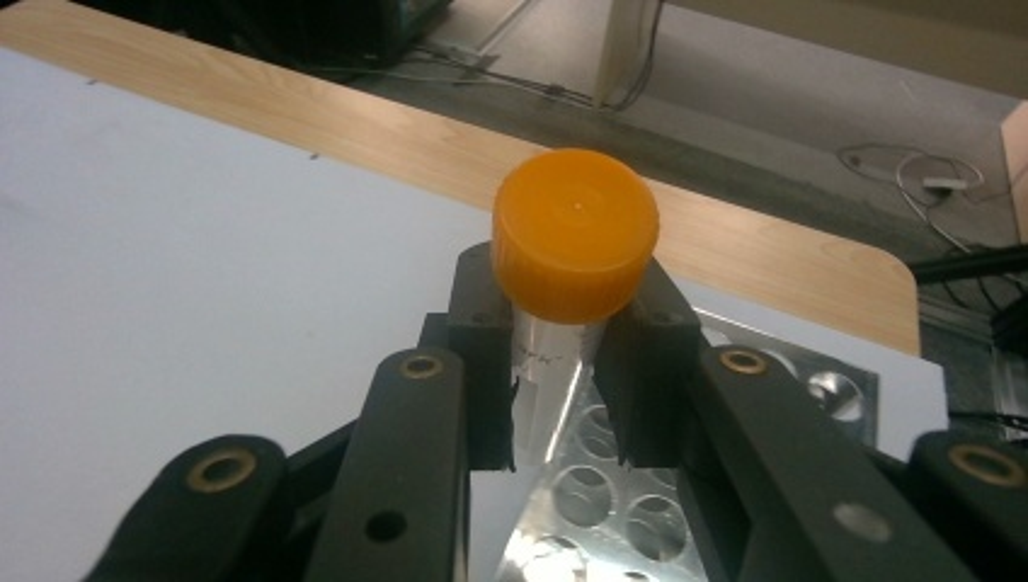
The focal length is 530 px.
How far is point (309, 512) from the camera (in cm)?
6.0
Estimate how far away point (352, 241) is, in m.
0.316
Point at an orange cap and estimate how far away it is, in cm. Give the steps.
Location: (575, 224)
Edges: (575, 151), (575, 321)
Apparent span = 321 - 151 = 170 px
Physical span ≈ 2.1 cm
Depth = focal length · physical span / apparent span = 530 · 2.1 / 170 = 6.5 cm
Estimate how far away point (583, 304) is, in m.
0.063
